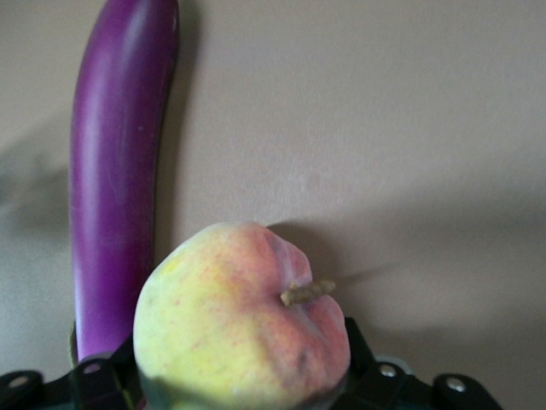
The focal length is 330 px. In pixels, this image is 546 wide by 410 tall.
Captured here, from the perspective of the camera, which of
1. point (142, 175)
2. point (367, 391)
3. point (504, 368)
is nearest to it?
point (367, 391)

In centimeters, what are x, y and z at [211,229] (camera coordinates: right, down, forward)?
(-2.4, 0.8, 12.2)

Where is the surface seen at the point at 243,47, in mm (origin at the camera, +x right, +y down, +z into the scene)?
(-16, -80, 165)

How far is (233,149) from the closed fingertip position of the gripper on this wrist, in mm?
89

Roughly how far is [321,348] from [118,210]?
0.351 ft

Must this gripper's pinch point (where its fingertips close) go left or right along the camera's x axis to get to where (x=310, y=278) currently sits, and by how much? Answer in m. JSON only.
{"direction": "right", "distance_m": 0.024}

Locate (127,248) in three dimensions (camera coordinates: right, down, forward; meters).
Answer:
(-0.069, 0.020, 0.153)

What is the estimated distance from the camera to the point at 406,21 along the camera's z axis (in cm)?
13.8

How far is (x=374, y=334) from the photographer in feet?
0.467

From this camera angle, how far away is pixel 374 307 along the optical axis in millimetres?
142

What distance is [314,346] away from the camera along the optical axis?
0.101m

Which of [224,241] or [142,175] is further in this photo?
[142,175]

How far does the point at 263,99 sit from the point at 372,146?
58mm

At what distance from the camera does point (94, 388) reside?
9.8 centimetres

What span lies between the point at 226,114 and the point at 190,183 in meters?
0.041

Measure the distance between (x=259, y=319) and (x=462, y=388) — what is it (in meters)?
0.062

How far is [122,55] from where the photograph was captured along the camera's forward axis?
14.4 centimetres

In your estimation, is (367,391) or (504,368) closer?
(367,391)

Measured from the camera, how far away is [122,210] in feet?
0.497

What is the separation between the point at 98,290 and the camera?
0.149 m

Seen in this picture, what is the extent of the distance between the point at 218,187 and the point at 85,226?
6.4cm

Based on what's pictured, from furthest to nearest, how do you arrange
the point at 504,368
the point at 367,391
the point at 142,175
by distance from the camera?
the point at 142,175, the point at 504,368, the point at 367,391

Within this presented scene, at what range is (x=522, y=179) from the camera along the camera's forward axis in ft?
0.405

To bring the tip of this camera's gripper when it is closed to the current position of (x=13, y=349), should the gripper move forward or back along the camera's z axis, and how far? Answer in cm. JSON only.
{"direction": "forward", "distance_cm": 6.3}

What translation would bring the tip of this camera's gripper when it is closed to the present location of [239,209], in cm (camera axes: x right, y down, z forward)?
(-0.7, -5.8, 0.1)

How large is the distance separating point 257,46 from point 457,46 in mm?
89

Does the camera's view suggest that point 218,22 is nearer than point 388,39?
No
